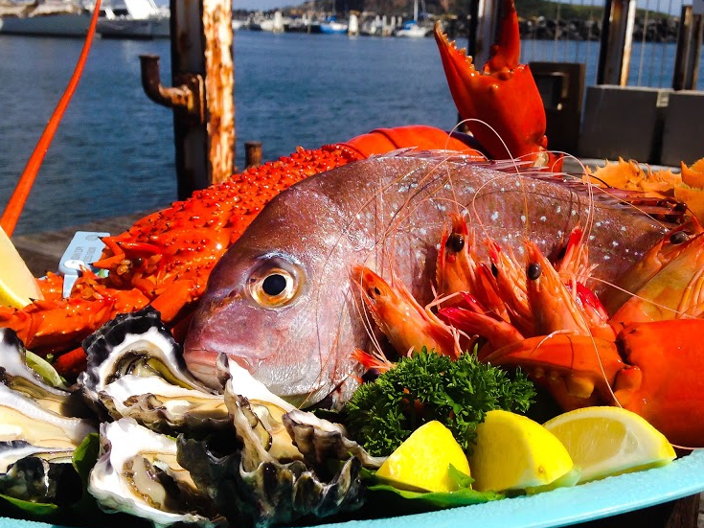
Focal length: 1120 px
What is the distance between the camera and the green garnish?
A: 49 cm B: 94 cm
A: 49 cm

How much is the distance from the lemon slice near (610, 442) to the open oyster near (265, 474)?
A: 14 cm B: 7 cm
A: 14 cm

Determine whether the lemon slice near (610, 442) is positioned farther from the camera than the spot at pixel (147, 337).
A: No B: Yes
A: No

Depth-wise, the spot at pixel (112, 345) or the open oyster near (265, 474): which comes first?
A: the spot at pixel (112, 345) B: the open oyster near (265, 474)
B: the open oyster near (265, 474)

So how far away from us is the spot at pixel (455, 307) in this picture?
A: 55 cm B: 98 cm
A: 55 cm

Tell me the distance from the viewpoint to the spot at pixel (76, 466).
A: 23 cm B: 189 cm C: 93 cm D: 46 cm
D: 46 cm

